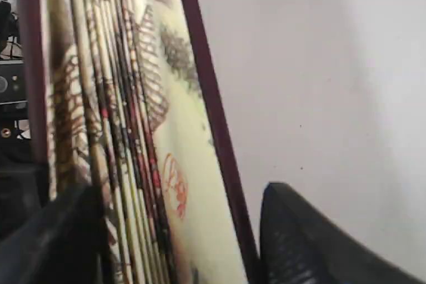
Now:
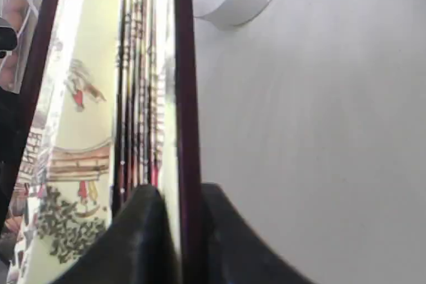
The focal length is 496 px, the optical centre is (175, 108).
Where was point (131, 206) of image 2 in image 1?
on the gripper
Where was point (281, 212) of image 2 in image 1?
out of view
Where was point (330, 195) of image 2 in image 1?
out of view
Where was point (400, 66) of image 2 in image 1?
out of view
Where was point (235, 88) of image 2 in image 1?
out of view
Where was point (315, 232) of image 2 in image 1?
out of view
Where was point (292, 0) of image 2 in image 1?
out of view
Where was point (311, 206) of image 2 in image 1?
out of view
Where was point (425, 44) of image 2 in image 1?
out of view
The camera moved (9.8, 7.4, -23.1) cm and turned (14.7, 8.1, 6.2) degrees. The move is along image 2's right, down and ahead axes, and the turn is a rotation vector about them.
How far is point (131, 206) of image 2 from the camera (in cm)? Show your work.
Same point in image 1: it moves with the camera, so can't triangulate
Depth ≈ 10.0 cm
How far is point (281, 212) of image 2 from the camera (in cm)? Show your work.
Same point in image 1: out of view, so can't triangulate
Depth ≈ 30.7 cm
